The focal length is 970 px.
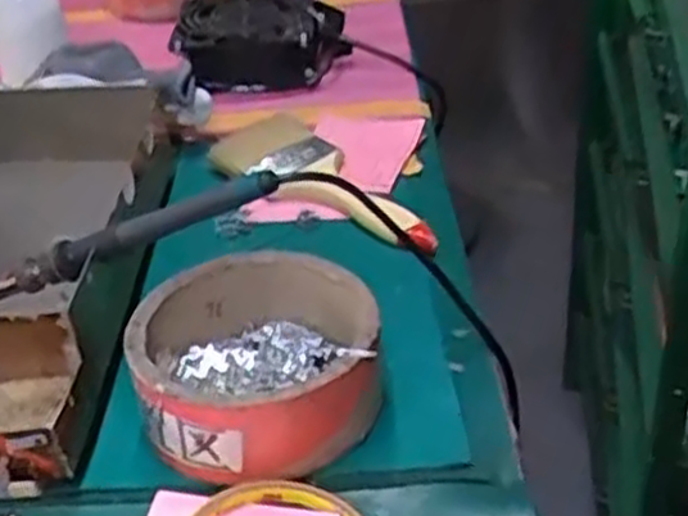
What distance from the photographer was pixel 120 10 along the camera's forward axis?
954 mm

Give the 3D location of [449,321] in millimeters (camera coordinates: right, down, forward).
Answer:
(60, 36, 548)

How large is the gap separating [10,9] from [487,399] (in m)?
0.52

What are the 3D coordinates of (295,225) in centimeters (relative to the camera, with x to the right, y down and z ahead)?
(-3.2, -2.1, 63.8)

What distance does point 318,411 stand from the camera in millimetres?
437

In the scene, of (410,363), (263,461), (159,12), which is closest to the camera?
(263,461)

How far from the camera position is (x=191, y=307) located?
20.26 inches

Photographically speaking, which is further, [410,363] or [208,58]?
[208,58]

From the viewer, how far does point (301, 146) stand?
0.69 metres

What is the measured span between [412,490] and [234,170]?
1.043 feet

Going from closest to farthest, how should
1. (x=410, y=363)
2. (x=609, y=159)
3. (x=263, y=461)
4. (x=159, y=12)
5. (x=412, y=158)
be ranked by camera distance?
1. (x=263, y=461)
2. (x=410, y=363)
3. (x=412, y=158)
4. (x=159, y=12)
5. (x=609, y=159)

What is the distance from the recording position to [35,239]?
0.62 metres

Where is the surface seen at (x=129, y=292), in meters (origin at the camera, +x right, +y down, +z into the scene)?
(-0.115, 0.018, 0.522)

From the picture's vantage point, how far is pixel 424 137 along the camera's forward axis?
72.1 cm

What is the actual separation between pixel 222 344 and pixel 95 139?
228 mm

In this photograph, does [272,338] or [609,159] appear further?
[609,159]

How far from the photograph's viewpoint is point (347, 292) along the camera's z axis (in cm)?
50.8

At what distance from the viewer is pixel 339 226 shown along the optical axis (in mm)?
633

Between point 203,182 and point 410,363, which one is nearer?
point 410,363

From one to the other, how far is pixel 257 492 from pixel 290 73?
44.9cm

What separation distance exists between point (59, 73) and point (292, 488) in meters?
0.41

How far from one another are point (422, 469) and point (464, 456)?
21 millimetres

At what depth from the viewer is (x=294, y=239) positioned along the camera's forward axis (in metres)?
0.62
